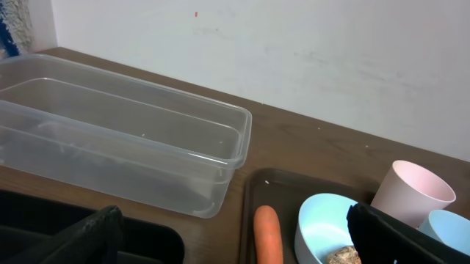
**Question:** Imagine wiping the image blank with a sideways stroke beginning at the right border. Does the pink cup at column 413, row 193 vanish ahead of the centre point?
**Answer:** Yes

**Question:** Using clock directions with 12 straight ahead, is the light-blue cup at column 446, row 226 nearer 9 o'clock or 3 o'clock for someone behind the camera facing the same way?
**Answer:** 3 o'clock

